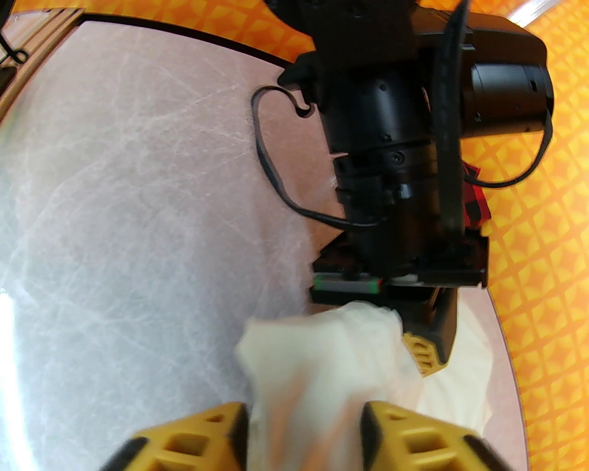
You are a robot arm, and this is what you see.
distance camera to the spot at (x=160, y=327) (cm) ... 16.9
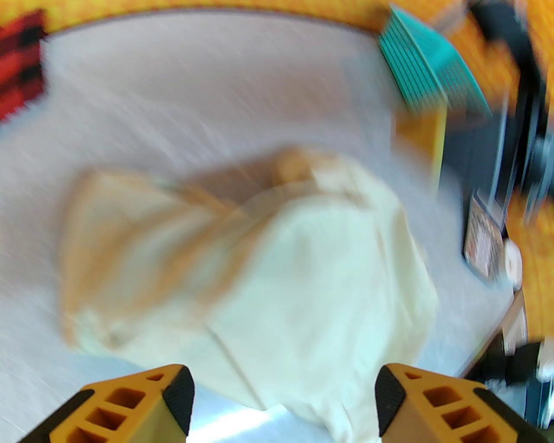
distance camera to the spot at (x=142, y=202) (cm) ... 25.1
